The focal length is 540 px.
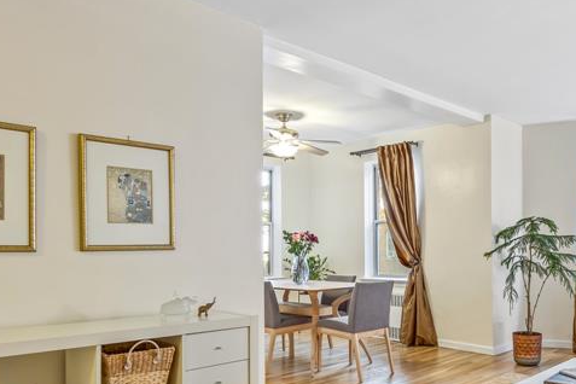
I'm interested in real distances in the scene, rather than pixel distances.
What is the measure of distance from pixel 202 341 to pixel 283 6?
183cm

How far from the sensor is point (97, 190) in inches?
111

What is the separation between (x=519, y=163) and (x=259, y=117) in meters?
3.70

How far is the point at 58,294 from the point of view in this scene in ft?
8.70

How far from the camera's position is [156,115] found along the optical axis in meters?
3.03

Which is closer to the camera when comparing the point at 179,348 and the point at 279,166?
the point at 179,348

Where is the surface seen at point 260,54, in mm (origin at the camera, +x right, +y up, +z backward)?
(-126, 784, -3446)

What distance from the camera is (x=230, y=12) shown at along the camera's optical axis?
3320mm

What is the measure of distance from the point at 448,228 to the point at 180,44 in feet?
12.1

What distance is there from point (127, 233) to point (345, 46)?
187 cm

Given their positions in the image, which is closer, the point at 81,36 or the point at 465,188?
the point at 81,36

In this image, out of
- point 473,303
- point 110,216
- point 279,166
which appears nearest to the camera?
point 110,216

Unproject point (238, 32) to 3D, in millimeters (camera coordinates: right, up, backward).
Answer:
(-242, 888, -3383)

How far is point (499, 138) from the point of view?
5.54 m

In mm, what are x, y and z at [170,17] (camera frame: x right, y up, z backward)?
(-559, 871, -3136)

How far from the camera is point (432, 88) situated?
4.65 meters

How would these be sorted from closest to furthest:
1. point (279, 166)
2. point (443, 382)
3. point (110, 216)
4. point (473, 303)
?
point (110, 216)
point (443, 382)
point (473, 303)
point (279, 166)

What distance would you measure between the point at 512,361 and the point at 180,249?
3.52 m

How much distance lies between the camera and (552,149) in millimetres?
5648

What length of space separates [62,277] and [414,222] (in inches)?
165

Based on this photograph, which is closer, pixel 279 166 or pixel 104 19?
pixel 104 19

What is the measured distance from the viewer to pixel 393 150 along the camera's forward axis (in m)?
6.37

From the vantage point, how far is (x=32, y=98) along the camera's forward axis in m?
2.70
